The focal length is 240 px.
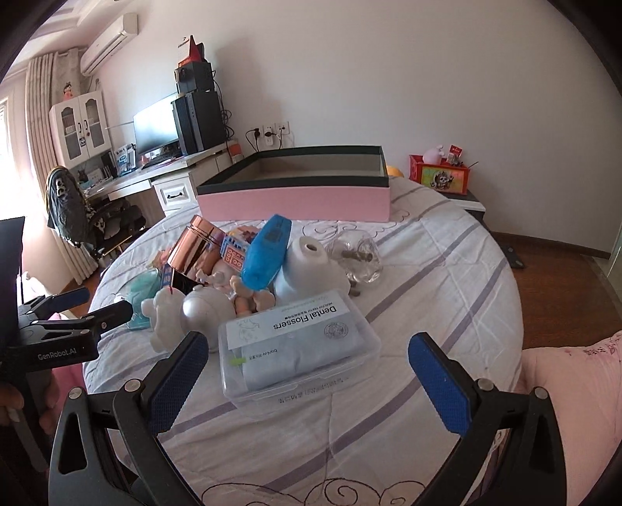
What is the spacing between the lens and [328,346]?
0.125m

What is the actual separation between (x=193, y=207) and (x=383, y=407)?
0.450m

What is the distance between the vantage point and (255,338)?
5.30 inches

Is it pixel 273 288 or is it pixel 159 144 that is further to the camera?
pixel 159 144

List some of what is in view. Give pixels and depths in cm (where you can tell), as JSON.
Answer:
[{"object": "copper canister", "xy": [194, 249], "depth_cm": 19.9}, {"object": "white roll", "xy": [307, 265], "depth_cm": 16.3}, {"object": "glass knob", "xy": [356, 255]}, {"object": "open pink box", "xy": [296, 195], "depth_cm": 30.1}, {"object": "red box", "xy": [439, 175], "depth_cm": 108.6}]

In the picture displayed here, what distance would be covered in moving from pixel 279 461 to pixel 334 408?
45mm

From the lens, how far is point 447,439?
0.295 feet

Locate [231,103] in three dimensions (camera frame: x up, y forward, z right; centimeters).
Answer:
(107.3, 125.7, -49.4)

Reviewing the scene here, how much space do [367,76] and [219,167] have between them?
1.030 meters

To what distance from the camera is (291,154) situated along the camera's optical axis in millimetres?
491

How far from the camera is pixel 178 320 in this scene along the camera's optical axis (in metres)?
0.150

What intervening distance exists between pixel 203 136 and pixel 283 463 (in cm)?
145.7

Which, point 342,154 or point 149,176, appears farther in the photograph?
point 149,176

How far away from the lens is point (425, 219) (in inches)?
11.11

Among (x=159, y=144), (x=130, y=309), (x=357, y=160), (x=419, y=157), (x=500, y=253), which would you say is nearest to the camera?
(x=130, y=309)

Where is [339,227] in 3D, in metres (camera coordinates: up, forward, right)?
(0.048, 0.291, 0.040)

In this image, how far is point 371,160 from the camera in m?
0.457

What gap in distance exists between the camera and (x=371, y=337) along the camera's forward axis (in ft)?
0.423
